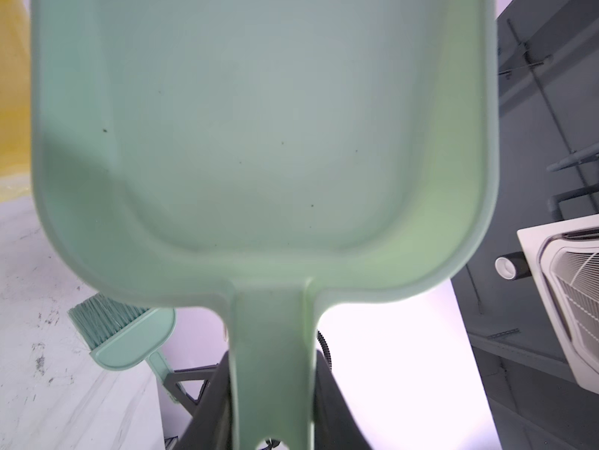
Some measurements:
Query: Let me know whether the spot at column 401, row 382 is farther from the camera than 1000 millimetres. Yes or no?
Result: No
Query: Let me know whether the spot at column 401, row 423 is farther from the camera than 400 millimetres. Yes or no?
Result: Yes
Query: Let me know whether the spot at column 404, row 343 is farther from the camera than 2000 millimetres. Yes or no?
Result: No
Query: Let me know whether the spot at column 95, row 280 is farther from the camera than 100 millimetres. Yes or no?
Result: No
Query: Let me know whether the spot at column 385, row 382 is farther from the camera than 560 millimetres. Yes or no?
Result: Yes
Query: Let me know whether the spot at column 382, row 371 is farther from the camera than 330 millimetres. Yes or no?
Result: Yes
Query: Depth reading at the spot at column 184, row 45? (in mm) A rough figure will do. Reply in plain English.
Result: Estimated at 85 millimetres.
